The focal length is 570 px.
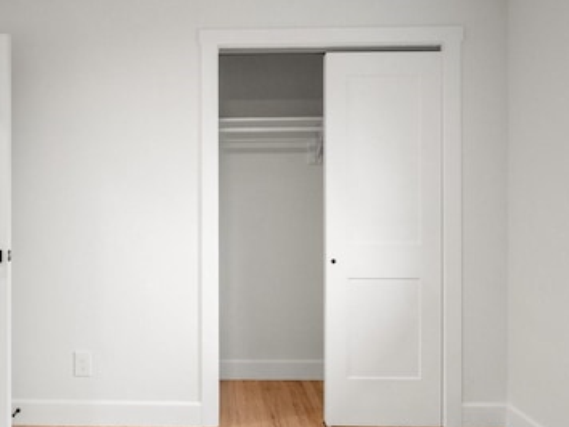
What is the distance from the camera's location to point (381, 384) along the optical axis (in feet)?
10.9

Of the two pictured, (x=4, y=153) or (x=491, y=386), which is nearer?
(x=4, y=153)

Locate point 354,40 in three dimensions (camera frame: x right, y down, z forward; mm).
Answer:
(376, -964, 3257)

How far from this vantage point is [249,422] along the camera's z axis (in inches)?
129

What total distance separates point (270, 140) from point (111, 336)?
175 centimetres

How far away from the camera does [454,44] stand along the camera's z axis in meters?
3.30

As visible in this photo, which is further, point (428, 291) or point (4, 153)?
point (428, 291)

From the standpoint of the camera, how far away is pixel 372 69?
3.27 m

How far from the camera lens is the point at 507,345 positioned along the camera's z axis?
337 centimetres

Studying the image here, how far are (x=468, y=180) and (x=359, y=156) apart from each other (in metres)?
0.62

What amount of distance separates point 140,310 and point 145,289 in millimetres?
121

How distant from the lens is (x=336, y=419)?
3.29 meters

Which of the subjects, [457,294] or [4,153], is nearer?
[4,153]

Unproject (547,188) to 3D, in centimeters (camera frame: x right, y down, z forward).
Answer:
(125, -12, 299)

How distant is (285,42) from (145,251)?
1412 mm

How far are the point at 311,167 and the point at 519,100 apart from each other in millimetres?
1417

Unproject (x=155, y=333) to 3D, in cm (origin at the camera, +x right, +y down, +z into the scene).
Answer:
(-74, 68, 318)

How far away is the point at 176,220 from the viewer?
3.18m

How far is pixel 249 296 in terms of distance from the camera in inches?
162

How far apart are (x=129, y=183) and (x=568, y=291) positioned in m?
2.24

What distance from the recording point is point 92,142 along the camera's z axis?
3113 mm
